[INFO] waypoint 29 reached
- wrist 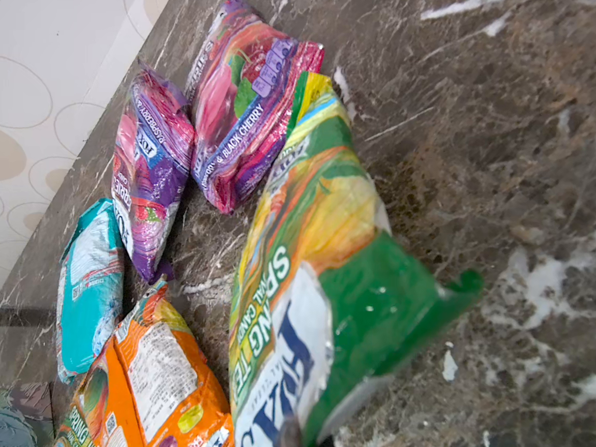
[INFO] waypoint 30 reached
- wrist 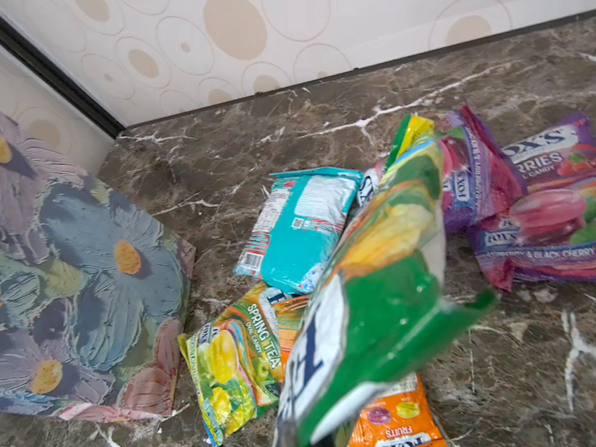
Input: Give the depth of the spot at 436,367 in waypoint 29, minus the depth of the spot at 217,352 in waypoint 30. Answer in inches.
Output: -8.2 inches
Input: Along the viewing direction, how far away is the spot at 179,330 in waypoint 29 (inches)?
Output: 9.7 inches
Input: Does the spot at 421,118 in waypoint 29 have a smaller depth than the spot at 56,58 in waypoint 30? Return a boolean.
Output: True
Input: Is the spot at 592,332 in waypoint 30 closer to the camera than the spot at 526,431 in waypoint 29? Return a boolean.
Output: False
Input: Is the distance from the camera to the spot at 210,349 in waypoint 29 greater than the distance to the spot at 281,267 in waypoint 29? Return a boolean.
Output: True
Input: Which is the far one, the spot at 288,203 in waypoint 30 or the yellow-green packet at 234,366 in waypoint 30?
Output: The spot at 288,203 in waypoint 30
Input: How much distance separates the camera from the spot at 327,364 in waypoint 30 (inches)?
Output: 3.0 inches
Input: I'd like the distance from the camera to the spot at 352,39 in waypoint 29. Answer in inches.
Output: 8.6 inches
